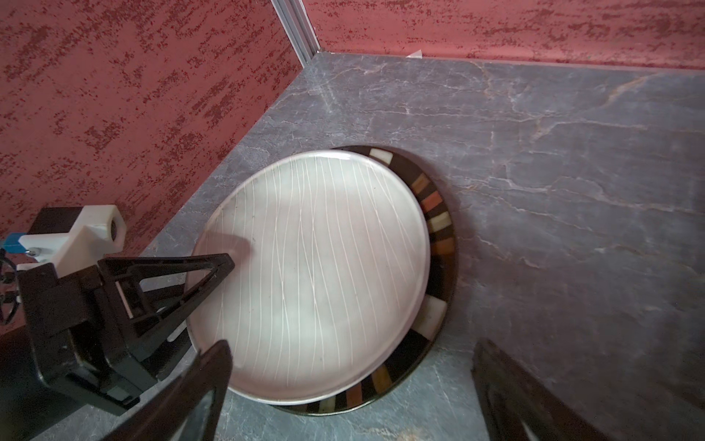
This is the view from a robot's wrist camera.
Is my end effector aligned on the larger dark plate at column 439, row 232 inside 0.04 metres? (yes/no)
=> No
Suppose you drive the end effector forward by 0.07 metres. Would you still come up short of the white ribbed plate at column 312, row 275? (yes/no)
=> Yes
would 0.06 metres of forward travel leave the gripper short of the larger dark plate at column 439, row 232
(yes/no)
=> Yes
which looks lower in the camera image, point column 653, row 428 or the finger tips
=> Point column 653, row 428
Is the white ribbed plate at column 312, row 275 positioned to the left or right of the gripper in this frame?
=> Left
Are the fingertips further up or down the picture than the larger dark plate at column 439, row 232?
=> Down
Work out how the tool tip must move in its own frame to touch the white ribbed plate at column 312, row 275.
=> Left 0.033 metres / down 0.052 metres / forward 0.109 metres
